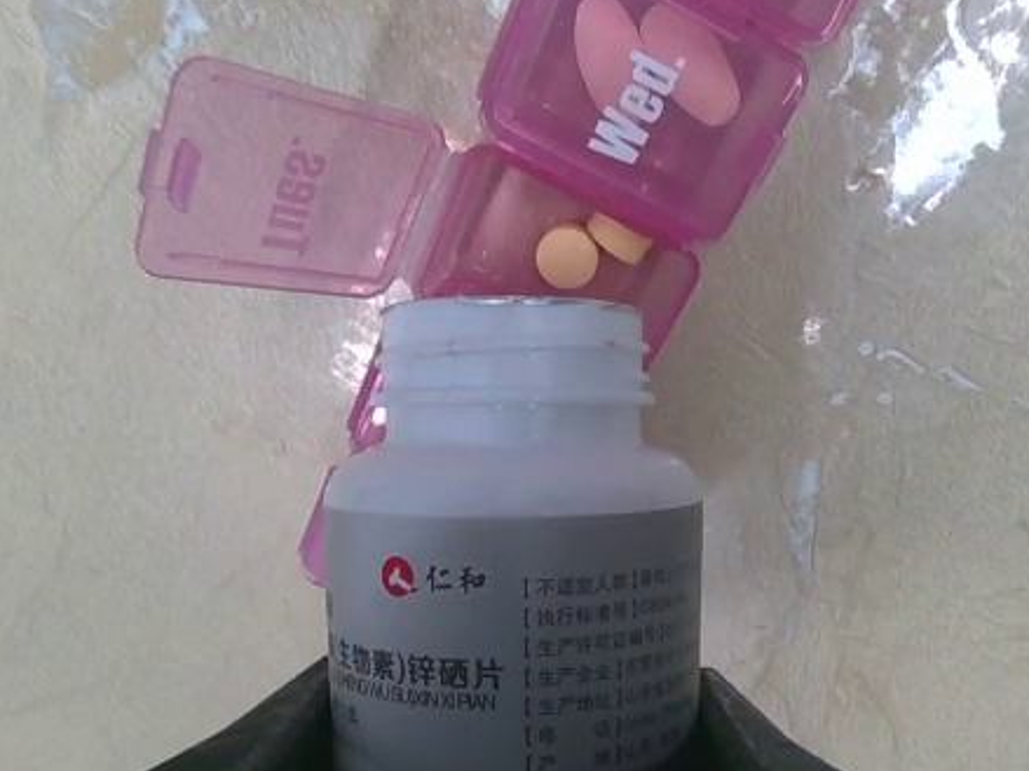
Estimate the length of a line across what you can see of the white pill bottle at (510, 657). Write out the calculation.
True size ≈ 4.6 cm
Opposite edges: (329, 657), (697, 657)
Size in the image = 697 − 329 = 368 px
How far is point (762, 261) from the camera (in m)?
0.152
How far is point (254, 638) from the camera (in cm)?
20.8
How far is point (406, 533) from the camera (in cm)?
10.3
